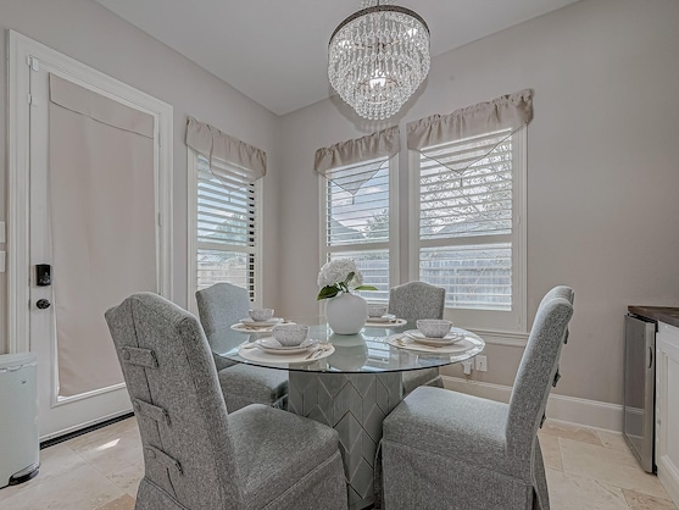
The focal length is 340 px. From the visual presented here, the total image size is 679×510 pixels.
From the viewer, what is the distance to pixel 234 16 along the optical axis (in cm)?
246

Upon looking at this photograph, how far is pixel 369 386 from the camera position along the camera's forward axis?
4.86 feet

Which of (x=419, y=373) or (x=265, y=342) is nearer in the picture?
(x=265, y=342)

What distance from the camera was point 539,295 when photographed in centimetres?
257

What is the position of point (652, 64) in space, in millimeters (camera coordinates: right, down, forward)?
(1956, -1197, 2271)

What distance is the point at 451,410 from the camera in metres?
1.40

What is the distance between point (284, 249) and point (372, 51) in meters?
2.45

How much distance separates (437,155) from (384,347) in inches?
80.1

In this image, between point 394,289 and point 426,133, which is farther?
point 426,133

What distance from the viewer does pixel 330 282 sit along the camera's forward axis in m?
1.67

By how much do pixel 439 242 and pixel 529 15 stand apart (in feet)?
5.78

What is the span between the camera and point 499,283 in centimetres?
272

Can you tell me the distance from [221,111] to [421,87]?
1870mm

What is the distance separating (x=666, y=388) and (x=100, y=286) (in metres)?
3.25

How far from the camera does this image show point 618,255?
2327 mm

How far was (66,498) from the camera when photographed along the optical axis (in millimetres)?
1558

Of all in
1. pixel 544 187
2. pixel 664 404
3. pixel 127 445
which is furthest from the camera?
pixel 544 187

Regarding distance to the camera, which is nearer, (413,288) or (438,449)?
(438,449)

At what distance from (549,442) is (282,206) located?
3129 millimetres

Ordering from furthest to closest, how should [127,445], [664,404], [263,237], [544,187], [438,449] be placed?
[263,237] > [544,187] > [127,445] > [664,404] > [438,449]

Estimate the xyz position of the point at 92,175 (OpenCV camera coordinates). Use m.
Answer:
(-1.68, -0.54, 2.25)

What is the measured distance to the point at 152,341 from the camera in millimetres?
879

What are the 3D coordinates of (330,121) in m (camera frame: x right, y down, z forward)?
(-0.10, -1.40, 3.60)
